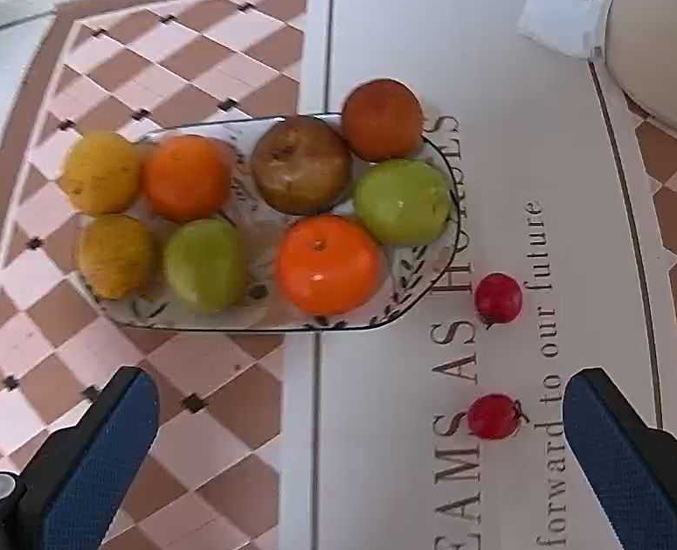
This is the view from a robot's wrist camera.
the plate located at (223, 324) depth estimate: 0.337 meters.
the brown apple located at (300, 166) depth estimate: 0.323 meters.
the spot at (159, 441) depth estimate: 0.341 meters.
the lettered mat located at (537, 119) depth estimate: 0.383 meters.
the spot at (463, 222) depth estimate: 0.363 meters.
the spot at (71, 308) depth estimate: 0.383 meters.
